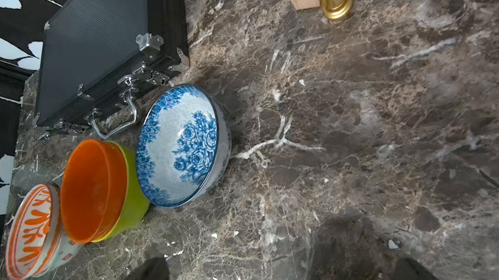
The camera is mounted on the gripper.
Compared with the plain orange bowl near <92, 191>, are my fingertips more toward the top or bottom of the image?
bottom
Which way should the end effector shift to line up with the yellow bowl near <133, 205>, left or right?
left
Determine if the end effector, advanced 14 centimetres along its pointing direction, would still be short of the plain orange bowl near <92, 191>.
yes
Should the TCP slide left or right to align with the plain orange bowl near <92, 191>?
left
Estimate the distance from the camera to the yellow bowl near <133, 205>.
roughly 26.9 centimetres
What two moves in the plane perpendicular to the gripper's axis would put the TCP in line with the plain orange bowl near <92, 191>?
24.0 centimetres to the left / 10.6 centimetres down
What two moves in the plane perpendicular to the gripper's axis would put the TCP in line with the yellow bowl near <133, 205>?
16.8 centimetres to the left / 10.0 centimetres down
